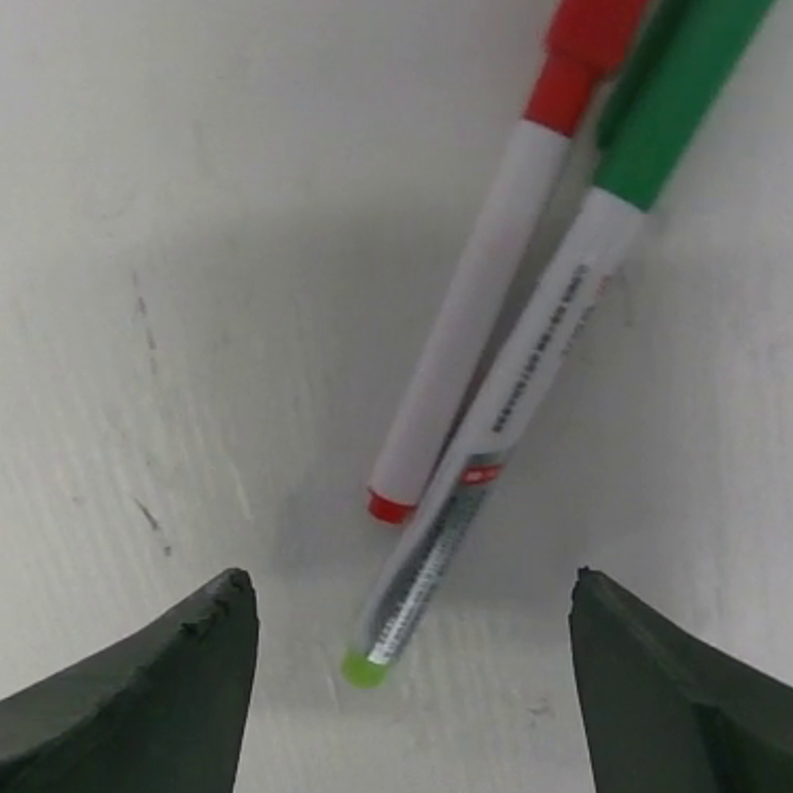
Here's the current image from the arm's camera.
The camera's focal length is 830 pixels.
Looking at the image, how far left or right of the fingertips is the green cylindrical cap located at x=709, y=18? Something like 4.3 cm to the right.
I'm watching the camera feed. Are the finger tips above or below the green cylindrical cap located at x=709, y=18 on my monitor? In the photo, the finger tips are below the green cylindrical cap located at x=709, y=18.
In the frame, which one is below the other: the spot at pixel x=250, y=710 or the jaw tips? In the frame, the spot at pixel x=250, y=710 is below the jaw tips.
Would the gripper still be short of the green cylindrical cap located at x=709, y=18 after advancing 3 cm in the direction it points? yes
